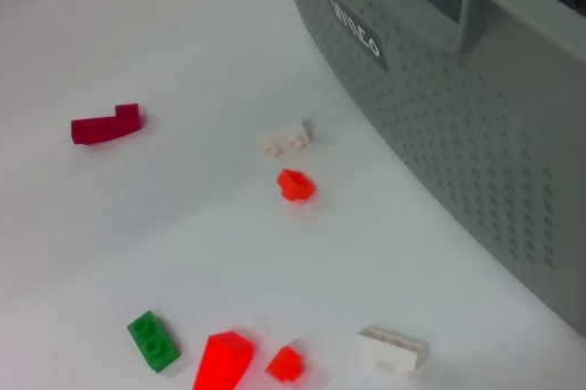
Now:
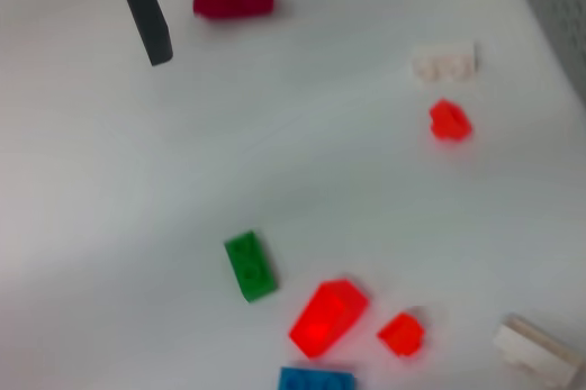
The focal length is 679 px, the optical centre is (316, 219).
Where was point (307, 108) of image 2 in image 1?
[181, 200]
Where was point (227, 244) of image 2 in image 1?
[129, 326]
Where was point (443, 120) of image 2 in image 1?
[289, 186]
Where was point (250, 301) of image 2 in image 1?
[157, 371]
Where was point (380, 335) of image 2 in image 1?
[269, 370]
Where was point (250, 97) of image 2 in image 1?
[132, 201]
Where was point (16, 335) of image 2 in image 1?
out of view
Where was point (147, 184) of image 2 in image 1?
[54, 295]
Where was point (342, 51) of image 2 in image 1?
[202, 147]
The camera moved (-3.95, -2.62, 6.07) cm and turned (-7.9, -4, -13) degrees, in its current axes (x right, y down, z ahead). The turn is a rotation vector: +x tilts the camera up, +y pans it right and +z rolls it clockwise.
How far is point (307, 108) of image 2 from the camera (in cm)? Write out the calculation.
Match in image 1: (181, 200)
Lens distortion: small
Corrected for the turn = (181, 200) rotated by (7.9, 4, 13) degrees = (246, 82)
Disparity in x = 246 - 307 = -61 px
Pixels from centre = 246 - 316 = -70 px
Depth = (focal length * move right - pixels from centre * move ahead) / disparity = (679 * (-3.95) - (-70) * 6.07) / (-61) = (-2682.05 - (-424.9)) / (-61) = -2257.15 / (-61) = 37.0 cm
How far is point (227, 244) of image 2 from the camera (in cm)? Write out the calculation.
Match in image 1: (129, 326)
Lens distortion: small
Corrected for the turn = (129, 326) rotated by (7.9, 4, 13) degrees = (172, 193)
Disparity in x = 172 - 227 = -55 px
Pixels from centre = 172 - 316 = -144 px
Depth = (focal length * move right - pixels from centre * move ahead) / disparity = (679 * (-3.95) - (-144) * 6.07) / (-55) = (-2682.05 - (-874.08)) / (-55) = -1807.97 / (-55) = 32.9 cm
